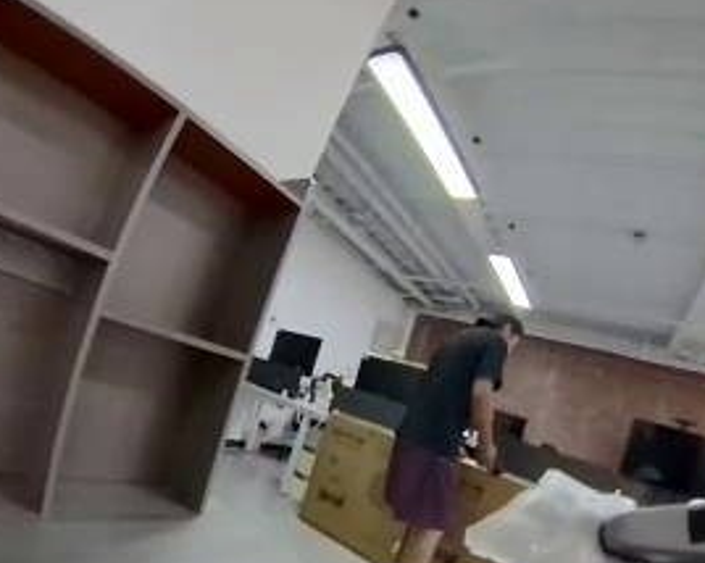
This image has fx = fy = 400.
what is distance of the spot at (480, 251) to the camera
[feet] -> 13.2
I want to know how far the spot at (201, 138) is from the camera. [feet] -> 1.8
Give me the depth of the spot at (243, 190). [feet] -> 2.2
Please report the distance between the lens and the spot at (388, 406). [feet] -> 8.2
